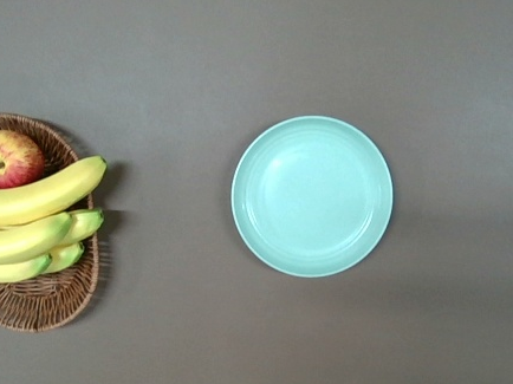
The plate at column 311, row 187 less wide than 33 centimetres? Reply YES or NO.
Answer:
YES.
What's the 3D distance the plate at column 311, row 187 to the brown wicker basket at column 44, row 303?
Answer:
Approximately 39.3 centimetres.
